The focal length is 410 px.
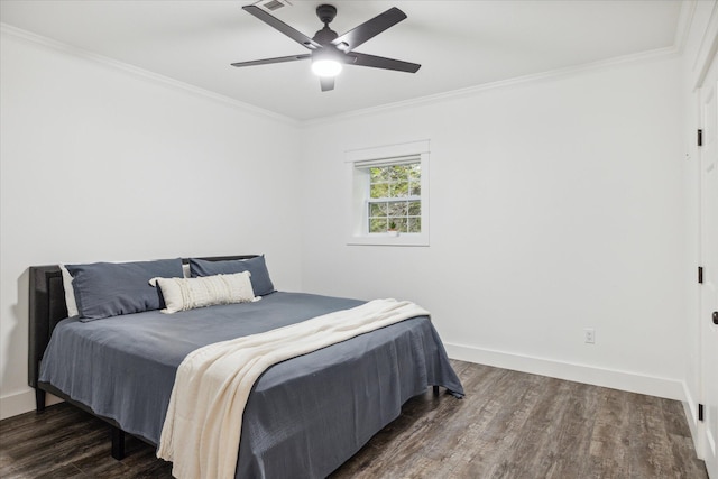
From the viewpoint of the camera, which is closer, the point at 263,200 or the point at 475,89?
the point at 475,89

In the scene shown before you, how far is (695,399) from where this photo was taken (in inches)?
103

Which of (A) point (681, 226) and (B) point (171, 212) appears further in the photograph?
(B) point (171, 212)

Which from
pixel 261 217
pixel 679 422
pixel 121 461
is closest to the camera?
pixel 121 461

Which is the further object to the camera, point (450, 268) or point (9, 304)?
point (450, 268)

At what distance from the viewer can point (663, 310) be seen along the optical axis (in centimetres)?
312

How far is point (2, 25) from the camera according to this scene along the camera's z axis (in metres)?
2.74

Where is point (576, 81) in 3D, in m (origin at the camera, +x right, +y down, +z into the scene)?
(1.81, -1.32, 3.44)

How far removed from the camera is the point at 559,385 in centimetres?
334

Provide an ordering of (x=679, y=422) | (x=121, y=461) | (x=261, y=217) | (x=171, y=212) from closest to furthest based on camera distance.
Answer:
(x=121, y=461), (x=679, y=422), (x=171, y=212), (x=261, y=217)

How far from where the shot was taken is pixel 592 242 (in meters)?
3.37

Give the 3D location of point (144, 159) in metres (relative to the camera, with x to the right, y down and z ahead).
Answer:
(-1.87, -0.69, 3.60)

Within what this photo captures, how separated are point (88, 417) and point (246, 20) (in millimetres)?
2841

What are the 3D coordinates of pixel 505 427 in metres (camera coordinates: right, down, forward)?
(0.92, 1.18, 2.60)

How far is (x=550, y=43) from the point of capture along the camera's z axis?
2.98 metres

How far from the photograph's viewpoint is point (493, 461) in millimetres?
2225

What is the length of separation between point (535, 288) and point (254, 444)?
283 centimetres

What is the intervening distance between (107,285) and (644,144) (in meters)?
4.10

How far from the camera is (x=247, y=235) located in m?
4.57

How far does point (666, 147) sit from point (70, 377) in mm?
4403

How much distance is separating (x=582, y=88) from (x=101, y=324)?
3.98 m

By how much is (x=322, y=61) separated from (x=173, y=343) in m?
1.84

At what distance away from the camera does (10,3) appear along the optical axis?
2.50 m
